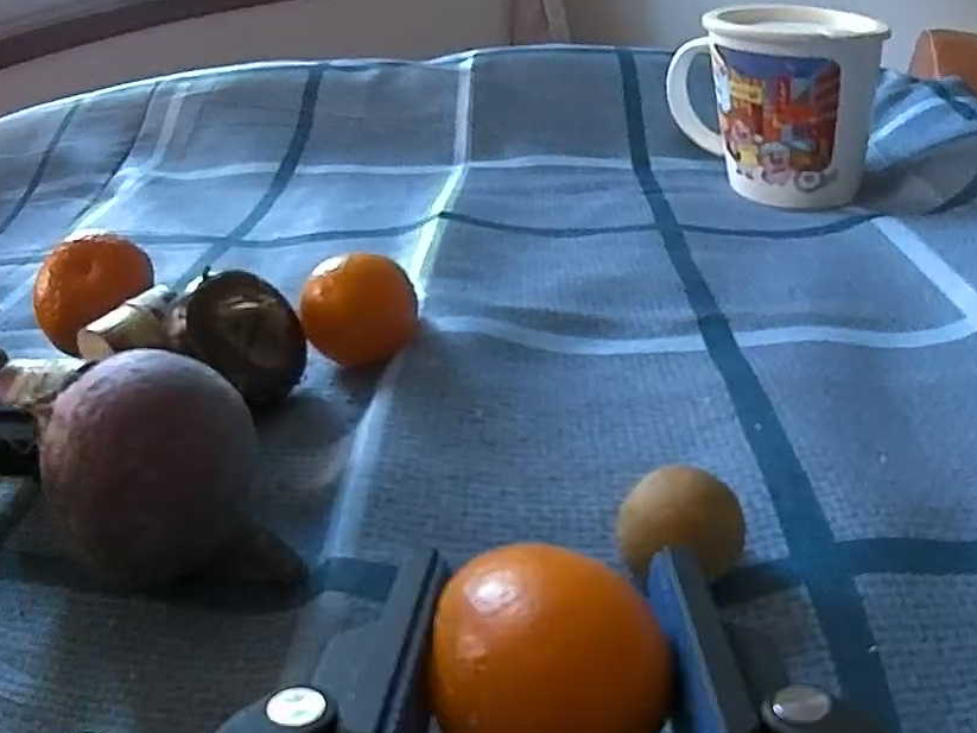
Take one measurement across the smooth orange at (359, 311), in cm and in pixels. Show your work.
Actual size ≈ 3.5 cm
Edges: (341, 256), (377, 364)
Apparent size = √((377 - 341)² + (364 - 256)²) = 114 px
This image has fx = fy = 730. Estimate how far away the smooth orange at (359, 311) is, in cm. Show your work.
Depth = focal length · actual size / apparent size = 730 · 3.5 / 114 = 22.4 cm
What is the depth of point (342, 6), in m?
1.68
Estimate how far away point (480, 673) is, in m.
0.09
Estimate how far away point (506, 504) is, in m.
0.17
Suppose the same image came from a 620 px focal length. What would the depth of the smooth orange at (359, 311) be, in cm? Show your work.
Depth = focal length · actual size / apparent size = 620 · 3.5 / 114 = 19.0 cm
